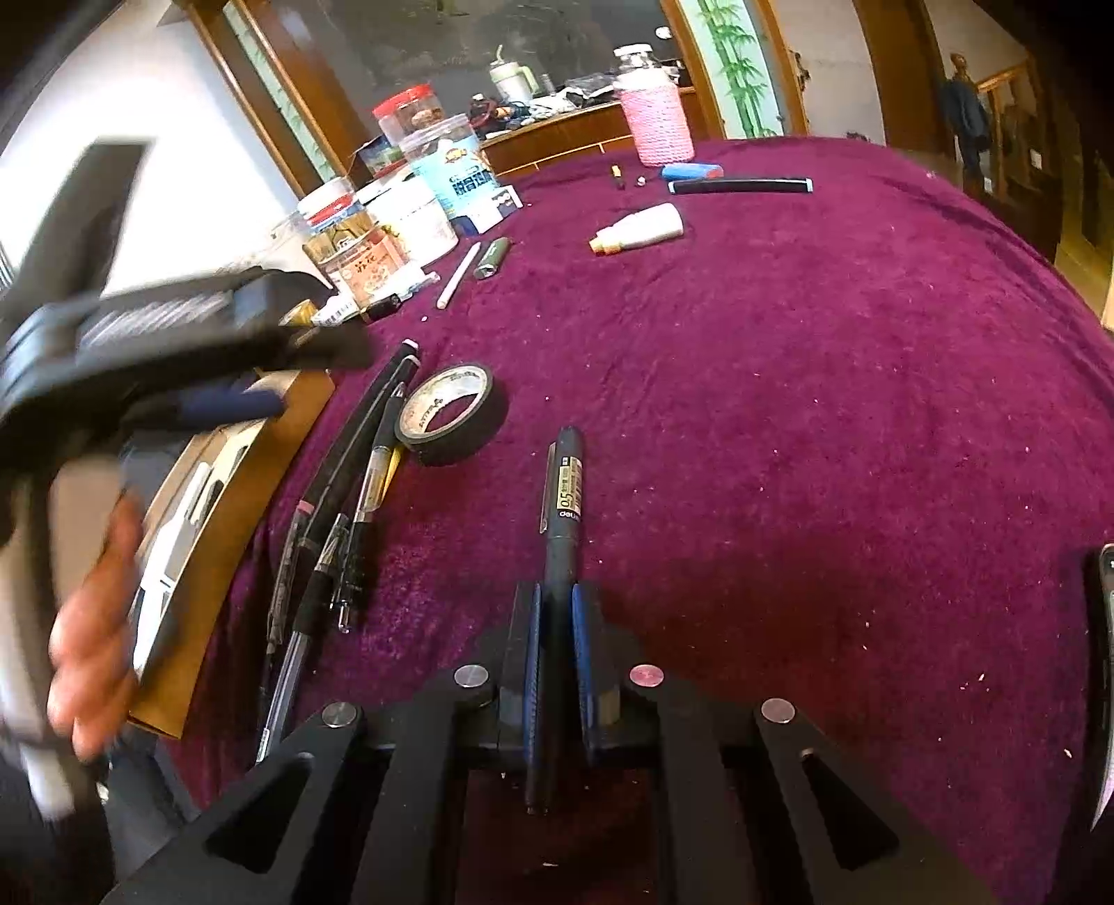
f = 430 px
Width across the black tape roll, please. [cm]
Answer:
5.3 cm
